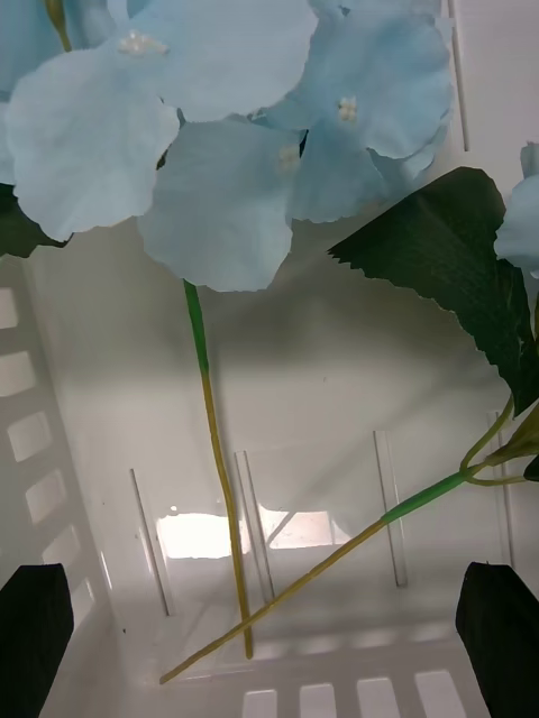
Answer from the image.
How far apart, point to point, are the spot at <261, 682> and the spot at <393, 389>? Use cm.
About 15.0 centimetres

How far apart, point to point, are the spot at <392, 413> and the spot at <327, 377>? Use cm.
About 3.2 centimetres

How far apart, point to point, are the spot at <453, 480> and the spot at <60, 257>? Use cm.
About 19.6 centimetres

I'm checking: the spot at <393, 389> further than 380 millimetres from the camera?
No

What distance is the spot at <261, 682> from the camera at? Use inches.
About 8.0 inches

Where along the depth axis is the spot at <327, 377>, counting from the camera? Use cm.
About 18.9 centimetres

